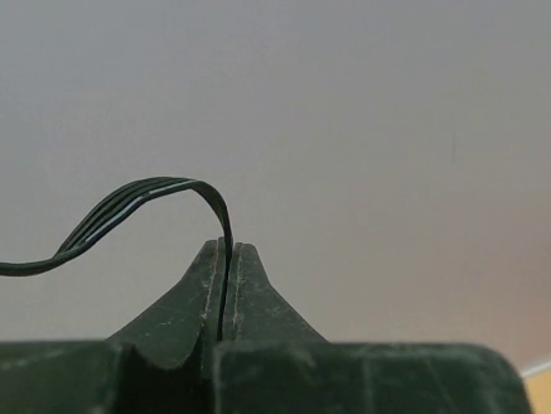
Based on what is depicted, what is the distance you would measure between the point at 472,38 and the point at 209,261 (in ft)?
1.18

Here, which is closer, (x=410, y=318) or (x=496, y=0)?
(x=496, y=0)

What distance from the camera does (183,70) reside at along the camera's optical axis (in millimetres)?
341

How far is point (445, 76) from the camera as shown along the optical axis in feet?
1.34

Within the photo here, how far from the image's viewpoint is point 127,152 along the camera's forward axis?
0.36 meters

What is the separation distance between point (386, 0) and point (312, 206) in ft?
0.56

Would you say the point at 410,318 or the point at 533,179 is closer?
the point at 533,179

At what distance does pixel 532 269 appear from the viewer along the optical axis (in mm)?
545

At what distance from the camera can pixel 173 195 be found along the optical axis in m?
0.38

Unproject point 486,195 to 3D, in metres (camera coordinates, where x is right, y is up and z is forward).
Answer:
(0.200, 0.012, 0.479)

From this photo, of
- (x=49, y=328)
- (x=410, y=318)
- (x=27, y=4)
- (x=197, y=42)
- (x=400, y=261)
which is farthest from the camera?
(x=410, y=318)

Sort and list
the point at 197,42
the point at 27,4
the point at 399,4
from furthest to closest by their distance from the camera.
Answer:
the point at 399,4, the point at 197,42, the point at 27,4

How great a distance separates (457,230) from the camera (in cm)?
48.8

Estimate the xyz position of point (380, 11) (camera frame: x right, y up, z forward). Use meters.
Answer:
(0.077, 0.144, 0.365)

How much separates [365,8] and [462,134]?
0.15 m

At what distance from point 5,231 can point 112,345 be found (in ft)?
1.22

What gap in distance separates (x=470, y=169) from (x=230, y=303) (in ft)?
1.35

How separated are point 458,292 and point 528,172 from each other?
14.1 centimetres

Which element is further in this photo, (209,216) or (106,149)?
(209,216)

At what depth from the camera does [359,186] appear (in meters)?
0.43

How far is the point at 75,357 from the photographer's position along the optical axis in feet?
0.11

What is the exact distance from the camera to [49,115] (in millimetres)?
327

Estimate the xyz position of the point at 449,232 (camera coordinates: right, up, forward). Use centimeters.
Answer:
(16.8, -2.5, 48.6)
